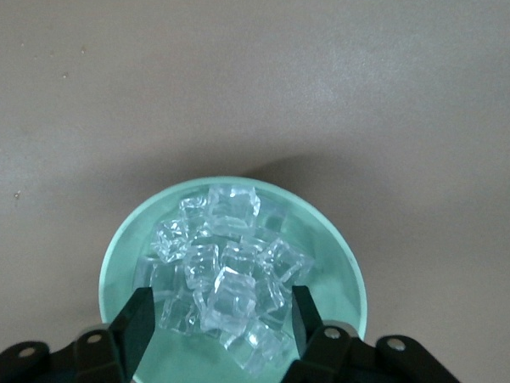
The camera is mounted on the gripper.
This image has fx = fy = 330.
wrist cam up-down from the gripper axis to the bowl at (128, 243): Up: 2.5 cm
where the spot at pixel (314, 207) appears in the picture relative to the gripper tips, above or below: Above
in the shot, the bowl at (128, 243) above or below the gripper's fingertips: Above
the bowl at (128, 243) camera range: 17.3 cm
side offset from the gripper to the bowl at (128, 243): Left: 5.0 cm
